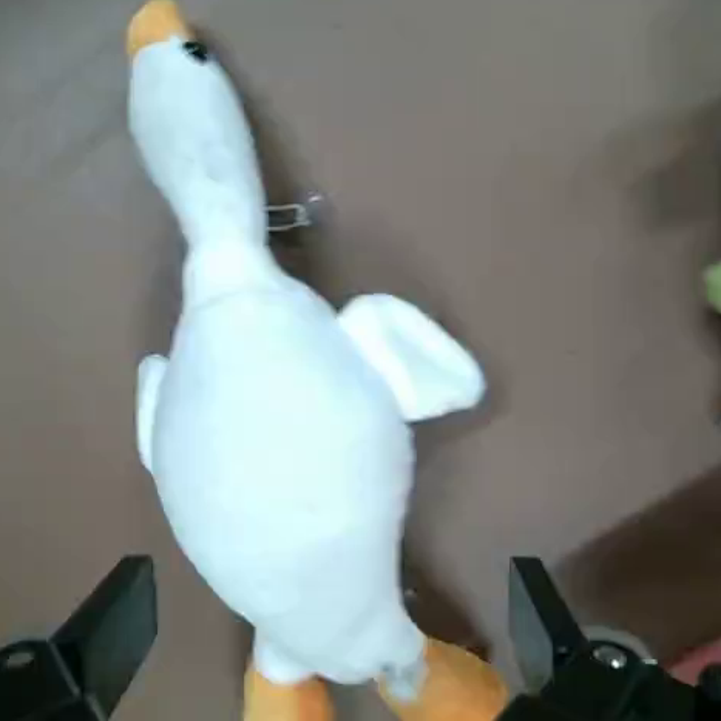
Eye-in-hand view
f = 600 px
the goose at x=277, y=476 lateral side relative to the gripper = Left
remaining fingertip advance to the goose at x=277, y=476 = 60 mm
